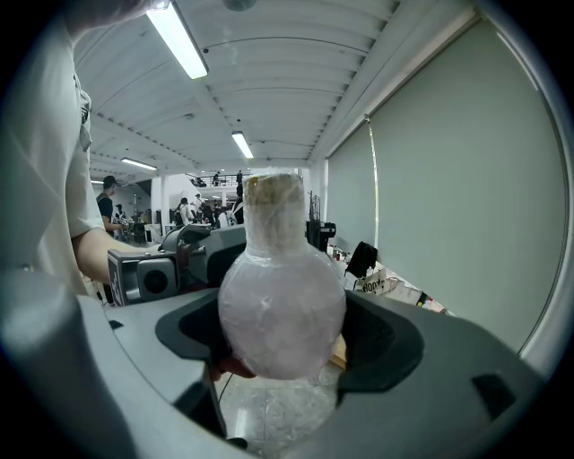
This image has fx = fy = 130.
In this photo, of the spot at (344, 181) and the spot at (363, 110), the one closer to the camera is the spot at (363, 110).
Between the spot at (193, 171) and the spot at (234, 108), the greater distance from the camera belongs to the spot at (193, 171).
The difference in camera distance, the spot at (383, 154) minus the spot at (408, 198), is 29 cm.
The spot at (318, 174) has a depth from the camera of 363 cm.
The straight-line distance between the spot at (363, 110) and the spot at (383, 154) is 71 cm.
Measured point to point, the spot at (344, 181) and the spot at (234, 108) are 241 cm apart.
